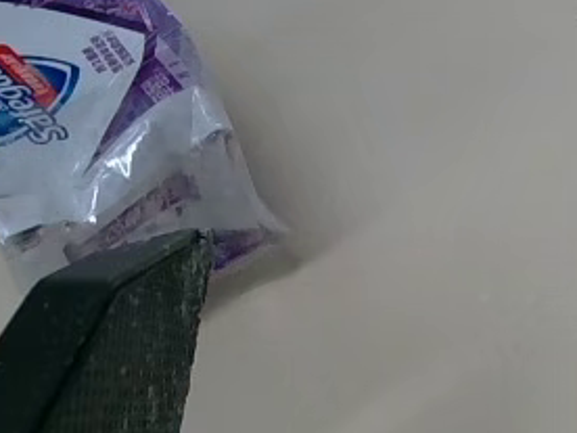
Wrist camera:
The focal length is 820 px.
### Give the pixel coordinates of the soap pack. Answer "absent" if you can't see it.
x=65, y=111

